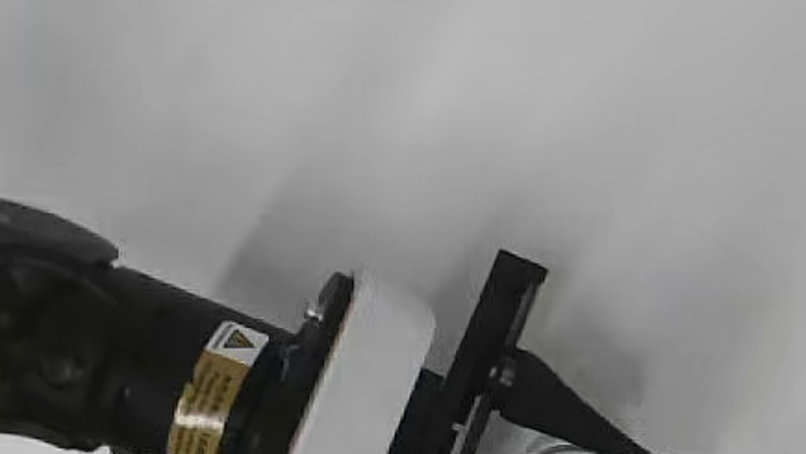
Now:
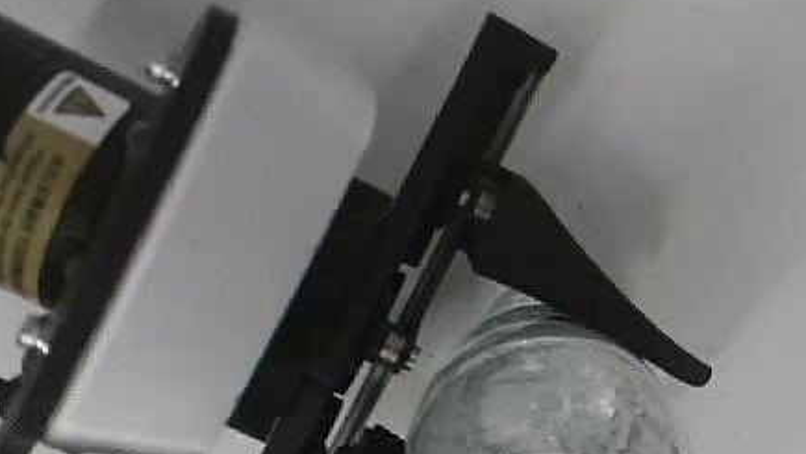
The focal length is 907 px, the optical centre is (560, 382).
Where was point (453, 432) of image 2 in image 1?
out of view
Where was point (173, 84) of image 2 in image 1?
[318, 319]
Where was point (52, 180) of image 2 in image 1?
[224, 392]
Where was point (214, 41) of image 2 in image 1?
[340, 294]
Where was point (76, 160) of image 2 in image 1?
[239, 377]
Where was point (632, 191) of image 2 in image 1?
[619, 357]
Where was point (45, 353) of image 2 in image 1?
out of view
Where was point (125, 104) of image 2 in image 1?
[266, 338]
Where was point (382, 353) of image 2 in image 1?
out of view
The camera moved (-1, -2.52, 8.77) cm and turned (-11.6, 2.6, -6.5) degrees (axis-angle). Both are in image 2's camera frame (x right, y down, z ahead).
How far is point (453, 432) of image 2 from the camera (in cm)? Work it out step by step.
In image 1: out of view, so can't triangulate
Depth by eye ≈ 18.3 cm
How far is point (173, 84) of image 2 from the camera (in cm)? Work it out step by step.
In image 1: (318, 319)
Lens distortion: small
With the camera's turn undone = (318, 319) rotated by (11.6, -2.6, 6.5) degrees = (283, 96)
Shift in x = 283 - 173 = 110 px
Pixels from centre = 283 - 560 = -277 px
Depth = (focal length · move right - pixels from centre · move ahead) / shift = (907 · (-1) - (-277) · 8.77) / 110 = (-907 - (-2429.29)) / 110 = 1522.29 / 110 = 13.8 cm
